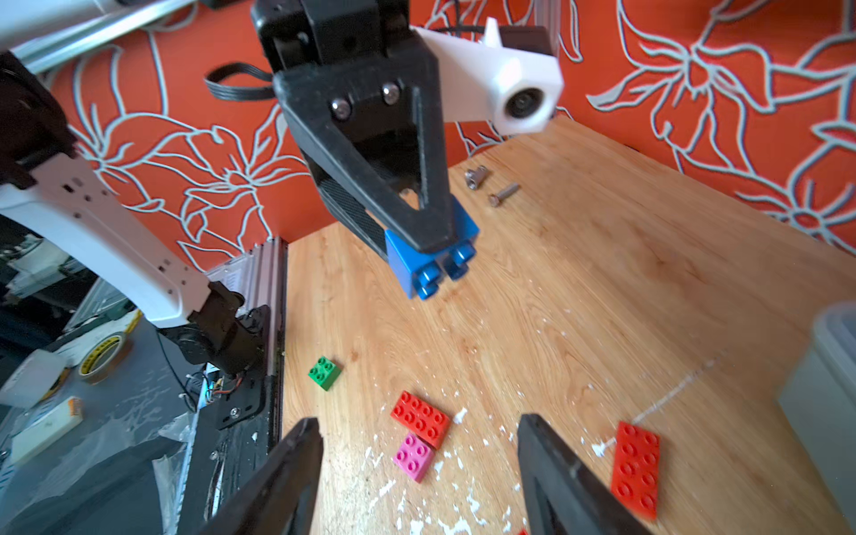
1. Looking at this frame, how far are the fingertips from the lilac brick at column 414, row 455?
The gap is 269 mm.
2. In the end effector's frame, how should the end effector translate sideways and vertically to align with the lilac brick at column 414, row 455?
It's 6 mm left and 231 mm down in the gripper's frame.
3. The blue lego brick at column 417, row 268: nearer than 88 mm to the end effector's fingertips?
yes
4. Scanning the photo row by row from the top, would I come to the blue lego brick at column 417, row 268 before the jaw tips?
Yes.
